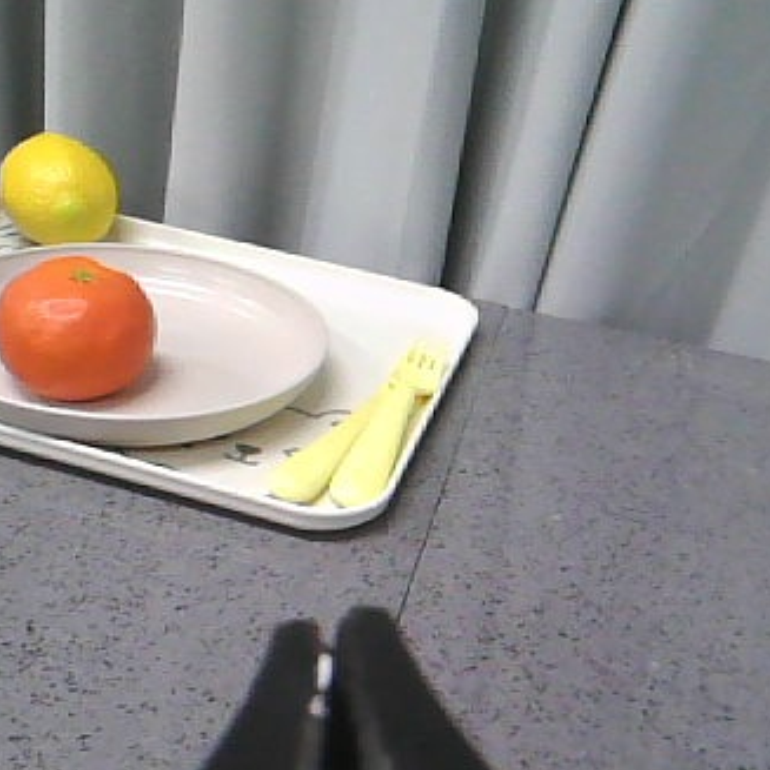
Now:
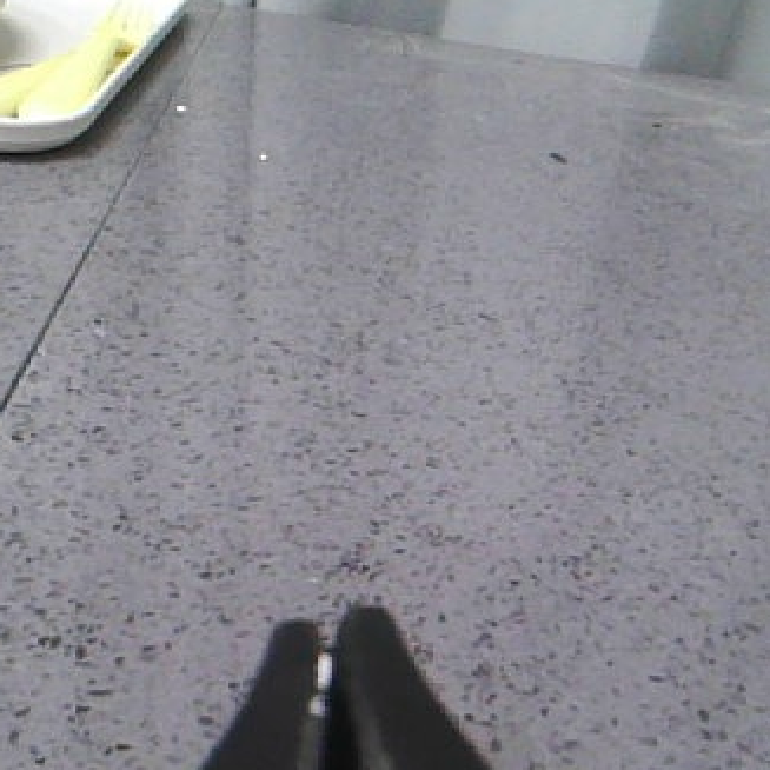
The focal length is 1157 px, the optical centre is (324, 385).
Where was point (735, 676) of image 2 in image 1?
out of view
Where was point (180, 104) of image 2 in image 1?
[465, 456]
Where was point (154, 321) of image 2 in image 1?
hidden
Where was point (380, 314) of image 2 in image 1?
[643, 762]
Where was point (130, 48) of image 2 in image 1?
[426, 396]
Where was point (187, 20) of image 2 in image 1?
[475, 336]
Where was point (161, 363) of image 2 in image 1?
out of view
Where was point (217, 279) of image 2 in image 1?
[495, 704]
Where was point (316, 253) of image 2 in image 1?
[585, 670]
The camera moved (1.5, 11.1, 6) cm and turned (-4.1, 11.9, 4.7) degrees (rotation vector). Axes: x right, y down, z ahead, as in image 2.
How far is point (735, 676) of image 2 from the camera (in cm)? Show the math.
In image 1: out of view, so can't triangulate
Depth ≈ 22.8 cm
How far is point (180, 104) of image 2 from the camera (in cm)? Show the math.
In image 1: (465, 456)
Lens distortion: small
Without the rotation = (465, 456) rotated by (4.1, -11.9, -4.7) degrees = (226, 371)
Disparity in y = 371 − 104 = 267 px
Pixels from centre = 371 − 385 = -14 px
Depth = (focal length × move down − pixels from centre × move ahead) / disparity = (1157 × 11.1 − (-14) × 6) / 267 = (12842.7 − (-84)) / 267 = 12926.7 / 267 = 48.4 cm
